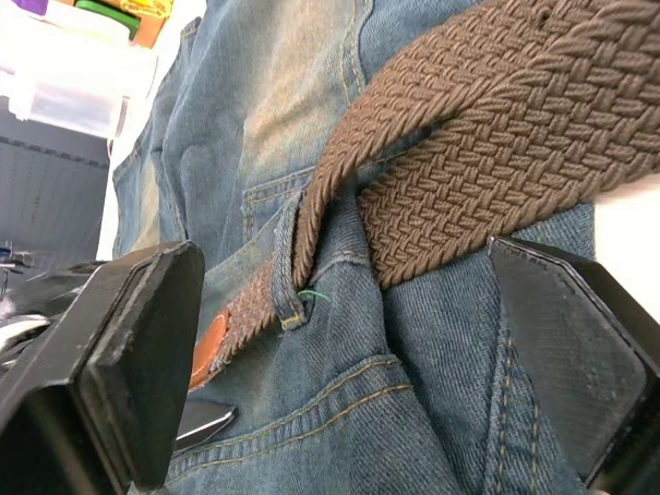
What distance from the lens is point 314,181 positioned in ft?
0.41

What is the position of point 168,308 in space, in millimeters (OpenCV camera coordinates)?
(-27, 10, 73)

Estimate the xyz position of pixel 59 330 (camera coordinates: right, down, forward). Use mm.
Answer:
(-39, 12, 62)

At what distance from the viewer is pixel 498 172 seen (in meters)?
0.10

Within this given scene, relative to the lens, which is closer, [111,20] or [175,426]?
[175,426]

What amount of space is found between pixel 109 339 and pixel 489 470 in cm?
8.2

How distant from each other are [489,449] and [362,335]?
0.126 ft

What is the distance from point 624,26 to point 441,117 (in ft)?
0.13

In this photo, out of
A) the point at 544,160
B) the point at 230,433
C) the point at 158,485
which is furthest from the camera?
the point at 230,433

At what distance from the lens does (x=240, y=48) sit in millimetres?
242

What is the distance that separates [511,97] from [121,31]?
584 mm

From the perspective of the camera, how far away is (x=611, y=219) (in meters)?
0.09

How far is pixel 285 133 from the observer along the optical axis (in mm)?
198

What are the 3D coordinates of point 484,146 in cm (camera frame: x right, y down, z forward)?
(3.6, -2.4, 10.2)

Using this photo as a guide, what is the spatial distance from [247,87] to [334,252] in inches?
6.09

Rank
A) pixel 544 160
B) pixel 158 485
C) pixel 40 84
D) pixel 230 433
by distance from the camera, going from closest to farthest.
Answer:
pixel 158 485
pixel 544 160
pixel 230 433
pixel 40 84

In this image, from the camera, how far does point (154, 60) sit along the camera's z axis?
0.54m

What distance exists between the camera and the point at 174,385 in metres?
0.08

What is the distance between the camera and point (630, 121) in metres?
0.09

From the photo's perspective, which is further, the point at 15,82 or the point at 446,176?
the point at 15,82

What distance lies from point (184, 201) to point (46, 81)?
1.261 ft

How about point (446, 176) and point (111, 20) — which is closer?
point (446, 176)

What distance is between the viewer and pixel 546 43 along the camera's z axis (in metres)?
0.09
